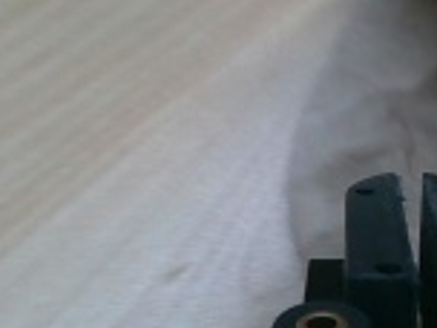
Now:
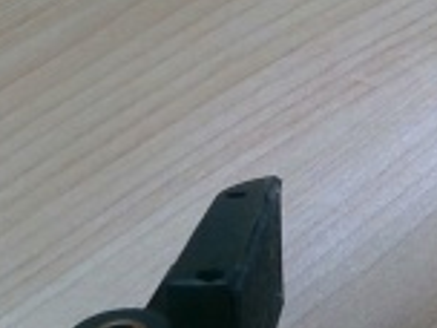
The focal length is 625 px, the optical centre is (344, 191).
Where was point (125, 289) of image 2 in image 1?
out of view
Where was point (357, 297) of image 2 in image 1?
out of view
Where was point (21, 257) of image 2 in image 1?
out of view
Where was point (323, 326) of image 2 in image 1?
out of view
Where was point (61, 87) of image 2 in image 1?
out of view
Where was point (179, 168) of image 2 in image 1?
out of view
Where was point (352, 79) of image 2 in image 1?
out of view
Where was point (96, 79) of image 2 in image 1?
out of view
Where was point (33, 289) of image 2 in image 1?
out of view
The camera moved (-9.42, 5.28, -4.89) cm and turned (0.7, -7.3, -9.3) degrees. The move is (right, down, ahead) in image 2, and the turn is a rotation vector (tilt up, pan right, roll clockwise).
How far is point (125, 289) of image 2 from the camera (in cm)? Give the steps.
Match in image 1: out of view, so can't triangulate
Depth ≈ 14.3 cm
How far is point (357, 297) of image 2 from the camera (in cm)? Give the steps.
Match in image 1: out of view, so can't triangulate
Depth ≈ 14.1 cm
